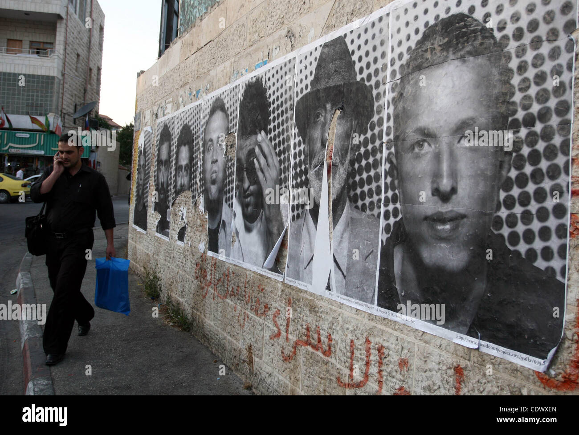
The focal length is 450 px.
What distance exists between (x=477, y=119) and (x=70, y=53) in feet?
107

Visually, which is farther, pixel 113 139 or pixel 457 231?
pixel 113 139

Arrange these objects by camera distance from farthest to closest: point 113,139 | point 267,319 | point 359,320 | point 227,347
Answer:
point 113,139
point 227,347
point 267,319
point 359,320

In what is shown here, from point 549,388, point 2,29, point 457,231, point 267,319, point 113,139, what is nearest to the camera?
point 549,388

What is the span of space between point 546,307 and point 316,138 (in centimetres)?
184

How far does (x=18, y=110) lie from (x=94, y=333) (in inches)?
1085

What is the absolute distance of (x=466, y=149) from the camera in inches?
79.4

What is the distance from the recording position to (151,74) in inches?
295

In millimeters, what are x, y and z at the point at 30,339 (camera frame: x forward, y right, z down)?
(4523, -2602, 1230)

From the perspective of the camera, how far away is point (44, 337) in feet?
13.5

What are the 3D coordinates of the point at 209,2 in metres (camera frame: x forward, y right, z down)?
(5.46, -0.98, -2.61)

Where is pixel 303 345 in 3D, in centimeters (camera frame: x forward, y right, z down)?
(316, 10, 90)

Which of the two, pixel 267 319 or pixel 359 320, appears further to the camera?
pixel 267 319

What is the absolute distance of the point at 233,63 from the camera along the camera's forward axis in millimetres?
4520

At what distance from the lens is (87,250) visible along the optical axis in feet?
14.2

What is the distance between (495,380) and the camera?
1897 mm

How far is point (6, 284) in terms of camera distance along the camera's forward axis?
24.0ft

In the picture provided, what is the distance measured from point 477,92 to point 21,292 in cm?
659

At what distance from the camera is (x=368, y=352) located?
2.58m

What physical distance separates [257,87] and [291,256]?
159cm

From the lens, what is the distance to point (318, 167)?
3.09m

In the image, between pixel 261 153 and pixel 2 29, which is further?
pixel 2 29

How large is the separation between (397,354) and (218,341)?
2.51 metres
